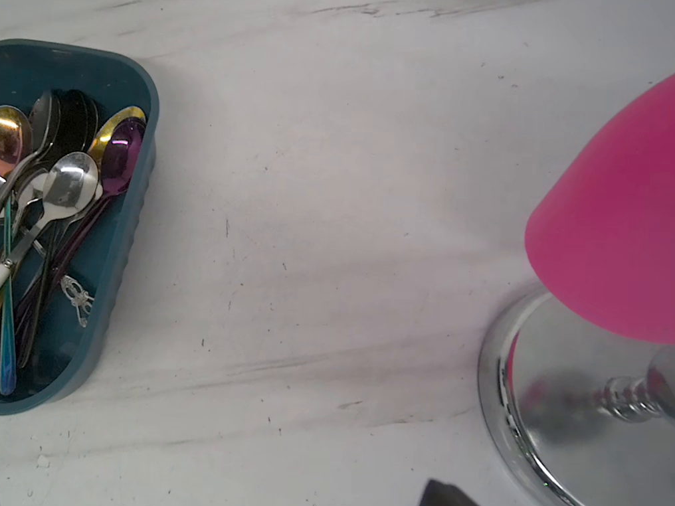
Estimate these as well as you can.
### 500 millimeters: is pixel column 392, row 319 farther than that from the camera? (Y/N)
N

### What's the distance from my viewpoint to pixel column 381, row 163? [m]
I'd say 0.389 meters.

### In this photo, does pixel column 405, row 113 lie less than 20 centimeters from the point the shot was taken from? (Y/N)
N

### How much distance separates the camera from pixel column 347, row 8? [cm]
I'd estimate 44.6 centimeters.

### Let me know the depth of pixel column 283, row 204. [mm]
Roughly 356 millimeters.

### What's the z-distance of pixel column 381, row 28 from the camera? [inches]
It's 17.5 inches away.

